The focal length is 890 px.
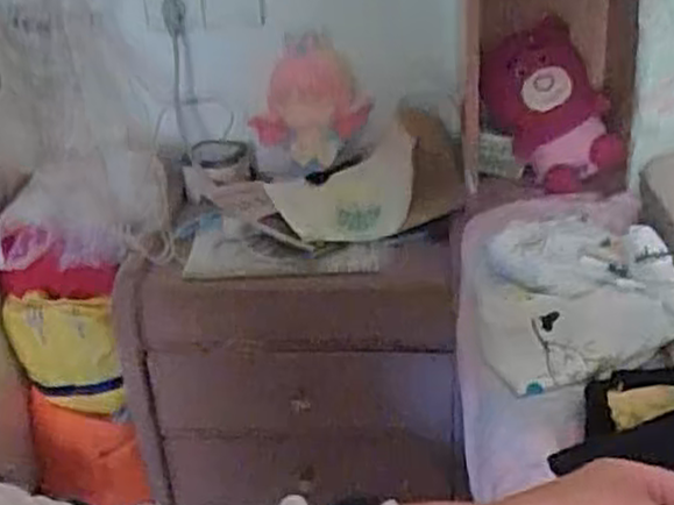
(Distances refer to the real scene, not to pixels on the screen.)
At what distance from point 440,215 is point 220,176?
339 millimetres

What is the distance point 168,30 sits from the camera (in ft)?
4.088

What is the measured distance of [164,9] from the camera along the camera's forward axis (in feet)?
4.129

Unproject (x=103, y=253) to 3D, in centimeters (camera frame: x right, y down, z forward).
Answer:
(-29.9, 0.1, 113.5)

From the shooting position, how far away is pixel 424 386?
1.076 m

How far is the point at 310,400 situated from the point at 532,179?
0.443 metres

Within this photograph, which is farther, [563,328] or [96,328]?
[96,328]

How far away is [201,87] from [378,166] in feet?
0.907

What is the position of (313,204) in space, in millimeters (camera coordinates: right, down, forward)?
(-31, -64, 1180)

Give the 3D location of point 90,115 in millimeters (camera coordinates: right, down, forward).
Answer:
(-335, -185, 1206)

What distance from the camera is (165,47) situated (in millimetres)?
1255

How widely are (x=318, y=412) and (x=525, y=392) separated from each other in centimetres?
35.2

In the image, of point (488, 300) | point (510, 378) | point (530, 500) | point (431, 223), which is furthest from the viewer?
point (431, 223)

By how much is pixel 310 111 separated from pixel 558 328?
1.640 feet

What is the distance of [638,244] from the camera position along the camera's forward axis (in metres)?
0.894

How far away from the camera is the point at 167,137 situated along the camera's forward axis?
121.2cm

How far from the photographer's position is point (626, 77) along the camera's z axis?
1.144 metres

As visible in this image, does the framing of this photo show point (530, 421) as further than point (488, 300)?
No

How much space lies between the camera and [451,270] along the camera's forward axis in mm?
1091

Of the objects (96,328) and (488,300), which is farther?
(96,328)

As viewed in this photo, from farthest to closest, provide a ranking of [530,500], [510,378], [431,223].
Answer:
[431,223] → [510,378] → [530,500]

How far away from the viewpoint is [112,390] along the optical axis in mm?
1200

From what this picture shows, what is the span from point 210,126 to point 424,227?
14.60 inches
